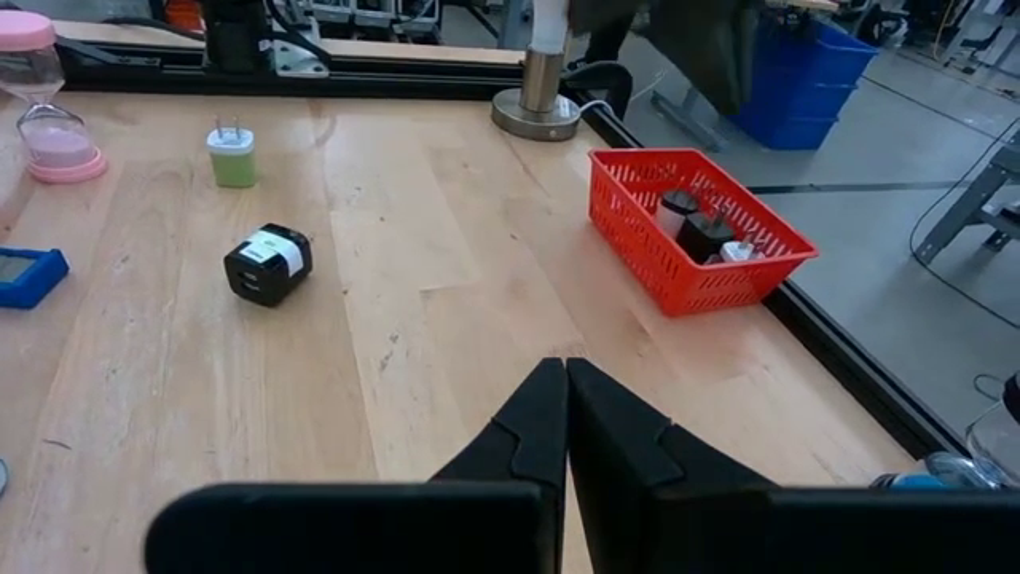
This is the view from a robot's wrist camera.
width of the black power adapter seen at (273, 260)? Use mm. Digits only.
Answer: 51
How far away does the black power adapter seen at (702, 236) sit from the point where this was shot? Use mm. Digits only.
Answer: 382
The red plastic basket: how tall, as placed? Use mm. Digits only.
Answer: 56
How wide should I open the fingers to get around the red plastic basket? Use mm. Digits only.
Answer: 154
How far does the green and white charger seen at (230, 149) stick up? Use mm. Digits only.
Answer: 34
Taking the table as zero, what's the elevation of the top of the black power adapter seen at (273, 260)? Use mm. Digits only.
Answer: 34
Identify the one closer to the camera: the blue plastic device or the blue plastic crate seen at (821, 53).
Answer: blue plastic device
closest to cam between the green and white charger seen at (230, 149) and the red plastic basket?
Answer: green and white charger
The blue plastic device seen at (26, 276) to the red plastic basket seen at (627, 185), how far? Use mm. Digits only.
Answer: 403
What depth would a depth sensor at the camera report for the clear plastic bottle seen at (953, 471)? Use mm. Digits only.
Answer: 251
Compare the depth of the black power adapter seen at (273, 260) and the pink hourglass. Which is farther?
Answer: pink hourglass
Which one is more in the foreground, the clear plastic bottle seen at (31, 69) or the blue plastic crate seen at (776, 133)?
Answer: clear plastic bottle
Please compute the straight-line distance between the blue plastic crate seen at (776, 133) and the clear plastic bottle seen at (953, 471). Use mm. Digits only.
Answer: 3018
